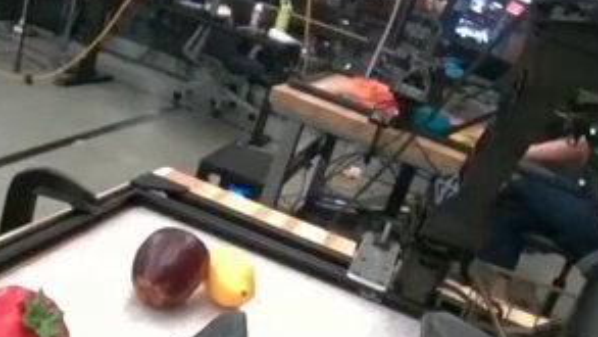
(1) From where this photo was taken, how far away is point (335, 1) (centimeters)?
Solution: About 413.4 centimeters
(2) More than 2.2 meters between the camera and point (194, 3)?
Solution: Yes
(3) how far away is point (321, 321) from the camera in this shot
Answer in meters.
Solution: About 0.678 meters
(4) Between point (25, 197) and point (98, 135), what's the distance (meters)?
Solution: About 3.008 meters
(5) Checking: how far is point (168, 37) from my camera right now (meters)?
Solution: About 4.692 meters
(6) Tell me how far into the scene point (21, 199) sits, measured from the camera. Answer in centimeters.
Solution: About 70.8 centimeters
